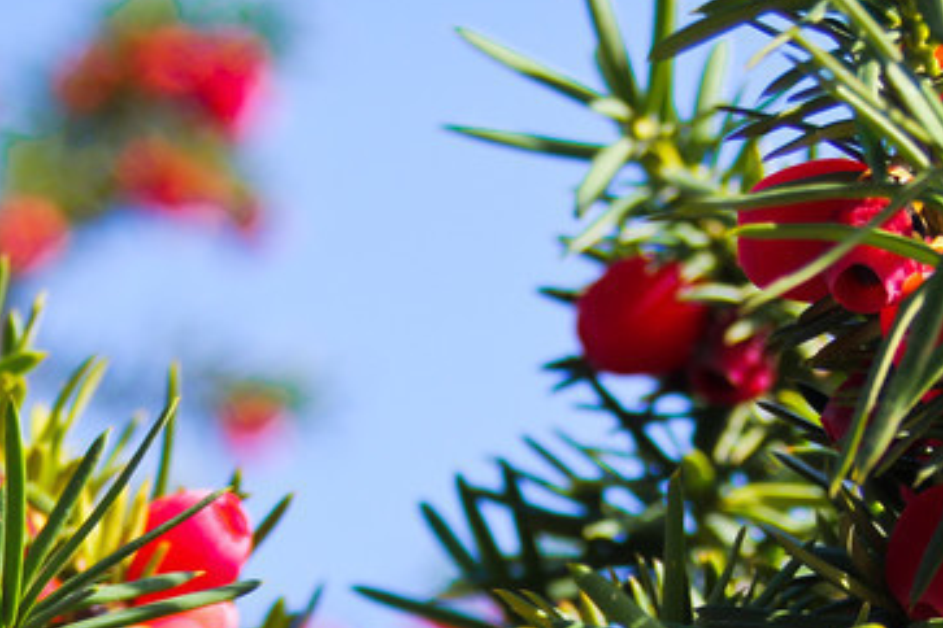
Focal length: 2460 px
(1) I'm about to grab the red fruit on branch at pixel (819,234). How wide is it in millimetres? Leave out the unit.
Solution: 10
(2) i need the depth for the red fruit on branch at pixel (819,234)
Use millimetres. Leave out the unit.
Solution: 166
